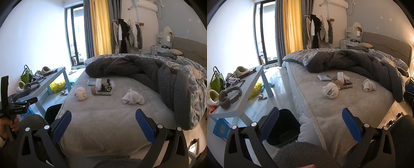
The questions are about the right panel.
Of the bed at pixel (355, 103) and the blue side table at pixel (250, 84), the one nearer the lens is the bed.
Comparing how far the black bin at pixel (285, 127) and pixel (280, 24) are from the camera, the farther is pixel (280, 24).
Straight-line distance, the bed at pixel (355, 103) to the blue side table at pixel (250, 84): 0.66 meters.
